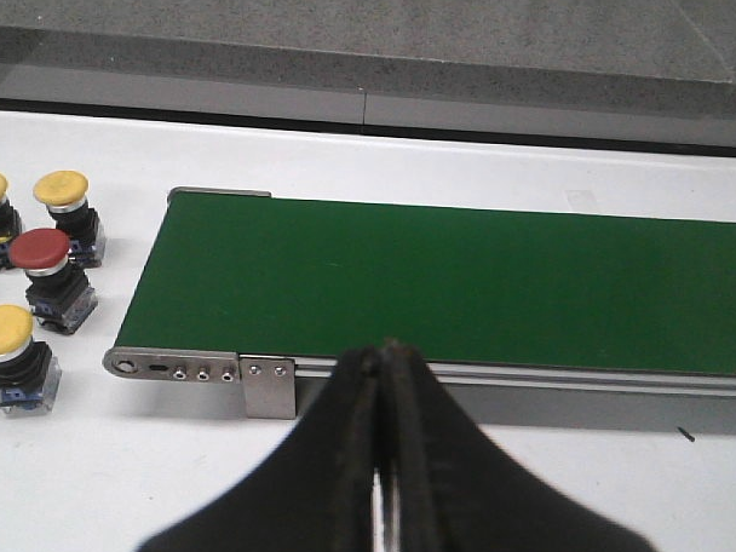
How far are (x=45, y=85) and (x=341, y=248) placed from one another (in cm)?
40.9

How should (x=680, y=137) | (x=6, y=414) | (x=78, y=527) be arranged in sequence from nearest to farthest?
(x=78, y=527) → (x=6, y=414) → (x=680, y=137)

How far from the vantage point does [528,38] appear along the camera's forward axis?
632mm

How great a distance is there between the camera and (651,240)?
461mm

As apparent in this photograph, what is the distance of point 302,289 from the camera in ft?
1.331

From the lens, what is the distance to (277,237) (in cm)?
43.8

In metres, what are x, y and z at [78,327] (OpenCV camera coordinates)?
(-0.217, 0.038, 0.454)

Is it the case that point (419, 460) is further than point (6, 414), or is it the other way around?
point (6, 414)

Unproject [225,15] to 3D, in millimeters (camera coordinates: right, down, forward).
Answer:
(-150, -275, 620)

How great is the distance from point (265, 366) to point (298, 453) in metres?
0.297

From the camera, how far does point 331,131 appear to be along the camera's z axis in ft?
2.146

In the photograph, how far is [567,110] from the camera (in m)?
0.624

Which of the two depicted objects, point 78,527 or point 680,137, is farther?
point 680,137

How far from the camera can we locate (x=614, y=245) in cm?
45.4

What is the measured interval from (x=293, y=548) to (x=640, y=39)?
726 millimetres

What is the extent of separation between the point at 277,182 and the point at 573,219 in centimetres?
28.2

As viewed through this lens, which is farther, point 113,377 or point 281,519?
point 113,377

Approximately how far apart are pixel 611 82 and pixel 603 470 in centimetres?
38.7

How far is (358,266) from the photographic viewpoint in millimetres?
423

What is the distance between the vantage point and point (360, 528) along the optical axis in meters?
0.071

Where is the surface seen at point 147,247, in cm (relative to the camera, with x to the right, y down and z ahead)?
(-19.1, -2.5, 51.8)

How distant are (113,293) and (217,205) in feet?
0.371

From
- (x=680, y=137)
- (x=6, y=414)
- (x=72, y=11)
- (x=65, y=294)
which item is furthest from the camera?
(x=680, y=137)
